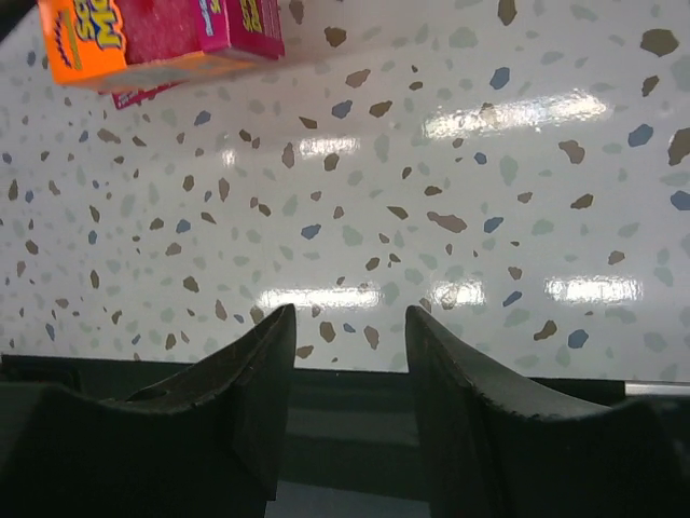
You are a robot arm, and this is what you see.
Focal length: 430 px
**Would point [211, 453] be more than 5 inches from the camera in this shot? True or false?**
False.

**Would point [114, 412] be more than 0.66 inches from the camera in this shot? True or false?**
True.

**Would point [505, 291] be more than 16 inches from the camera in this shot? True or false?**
False.

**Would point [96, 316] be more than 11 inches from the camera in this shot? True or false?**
True.

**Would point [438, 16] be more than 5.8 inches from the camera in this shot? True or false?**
True.

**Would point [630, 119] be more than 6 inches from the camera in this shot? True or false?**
True.

